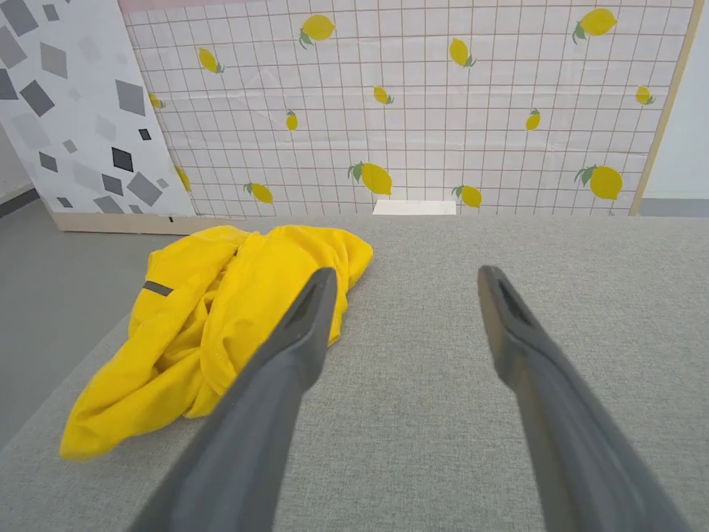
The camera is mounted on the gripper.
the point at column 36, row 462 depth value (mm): 255
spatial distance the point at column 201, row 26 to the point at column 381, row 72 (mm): 416
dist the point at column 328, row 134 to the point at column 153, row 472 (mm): 813
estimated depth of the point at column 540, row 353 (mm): 72
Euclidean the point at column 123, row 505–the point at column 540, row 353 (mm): 255
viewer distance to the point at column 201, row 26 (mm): 811
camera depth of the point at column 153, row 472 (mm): 230
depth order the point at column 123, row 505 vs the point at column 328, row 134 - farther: point at column 328, row 134
